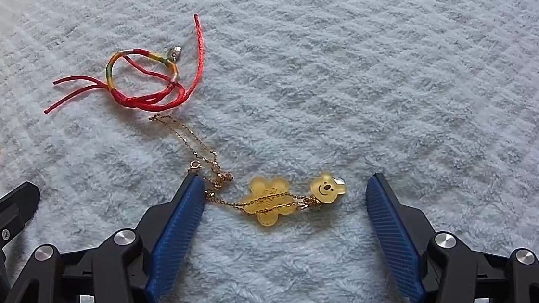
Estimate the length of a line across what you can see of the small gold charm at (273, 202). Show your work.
Real span ≈ 2.0 cm
Edge pixels: (249, 183), (288, 214)
Span in the image = √((288 − 249)² + (214 − 183)²) = 50 px
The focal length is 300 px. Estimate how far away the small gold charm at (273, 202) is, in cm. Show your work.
Distance from the camera = focal length × real span / span in the image = 300 × 2.0 / 50 = 12.0 cm
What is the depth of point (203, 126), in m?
0.134
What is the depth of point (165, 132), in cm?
13.2
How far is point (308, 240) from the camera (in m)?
0.102
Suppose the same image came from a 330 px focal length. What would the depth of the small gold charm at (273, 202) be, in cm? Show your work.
Distance from the camera = focal length × real span / span in the image = 330 × 2.0 / 50 = 13.2 cm
